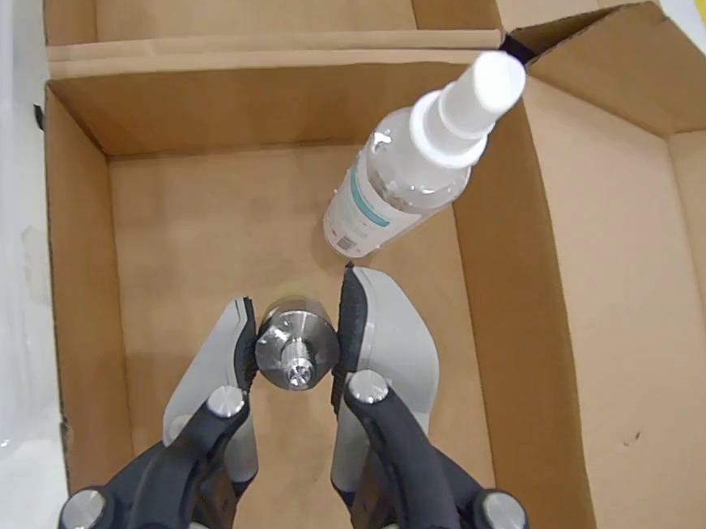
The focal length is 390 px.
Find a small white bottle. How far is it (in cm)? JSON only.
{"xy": [416, 162], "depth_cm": 12.4}
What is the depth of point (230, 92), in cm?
18.2
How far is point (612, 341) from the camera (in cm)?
19.3
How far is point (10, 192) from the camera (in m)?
0.124
